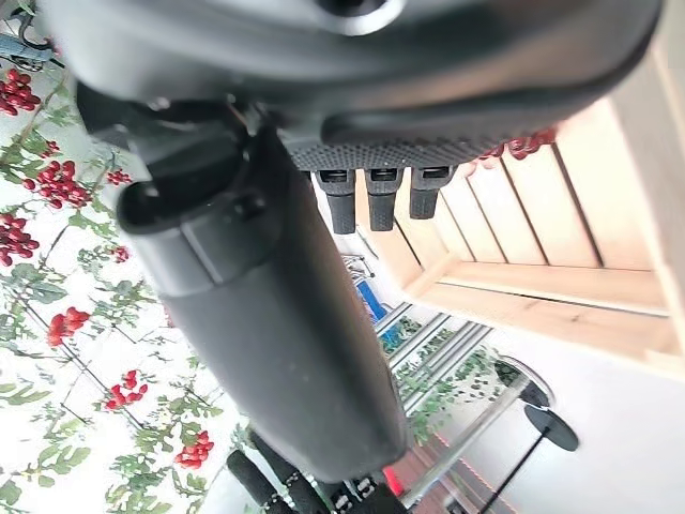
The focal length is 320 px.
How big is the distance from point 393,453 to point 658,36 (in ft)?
1.01

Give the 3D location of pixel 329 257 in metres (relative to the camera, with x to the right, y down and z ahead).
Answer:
(-0.002, -0.002, 0.068)

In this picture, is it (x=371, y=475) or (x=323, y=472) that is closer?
(x=323, y=472)

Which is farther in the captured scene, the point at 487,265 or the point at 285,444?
the point at 487,265

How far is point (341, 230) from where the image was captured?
0.19 m

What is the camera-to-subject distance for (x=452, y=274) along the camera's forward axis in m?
0.53

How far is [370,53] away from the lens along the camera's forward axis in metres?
0.04

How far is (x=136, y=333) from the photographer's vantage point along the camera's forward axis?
82.5 centimetres

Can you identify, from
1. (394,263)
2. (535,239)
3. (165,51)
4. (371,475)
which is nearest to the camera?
(165,51)

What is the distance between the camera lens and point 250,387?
0.07 metres

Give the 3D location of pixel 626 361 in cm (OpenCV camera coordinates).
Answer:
(23.6, 7.7, 26.5)

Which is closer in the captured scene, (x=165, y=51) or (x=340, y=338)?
(x=165, y=51)

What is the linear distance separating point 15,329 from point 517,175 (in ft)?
3.22

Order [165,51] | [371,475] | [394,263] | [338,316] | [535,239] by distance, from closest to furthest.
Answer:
[165,51] → [338,316] → [371,475] → [535,239] → [394,263]

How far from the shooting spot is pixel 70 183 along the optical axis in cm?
80.9

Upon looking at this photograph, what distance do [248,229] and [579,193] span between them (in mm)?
359

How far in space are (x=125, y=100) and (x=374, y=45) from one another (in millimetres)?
38

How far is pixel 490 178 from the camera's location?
1.233 ft

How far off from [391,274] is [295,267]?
50.1 cm

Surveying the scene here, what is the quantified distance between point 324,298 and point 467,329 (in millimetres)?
1177

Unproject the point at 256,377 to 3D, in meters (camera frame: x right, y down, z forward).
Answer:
(-0.017, 0.022, 0.065)

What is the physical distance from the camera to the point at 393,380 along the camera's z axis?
0.290 feet

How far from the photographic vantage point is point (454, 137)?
0.202 feet
